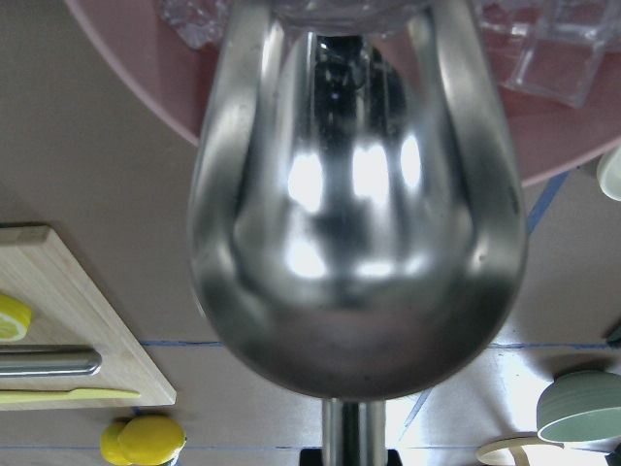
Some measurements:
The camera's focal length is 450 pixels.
i need the depth for the spot at pixel (554,173)
In mm, please. Digits only. -> 162
How far does the camera sit from the spot at pixel (447,254)? In mm, please. Digits only. -> 104
Where along the depth axis is the spot at pixel (135,352), counting from the camera? In mm, please. Digits only. -> 459
which one closer to camera, the spot at pixel (341,95) or the spot at pixel (560,423)? -> spot at pixel (341,95)
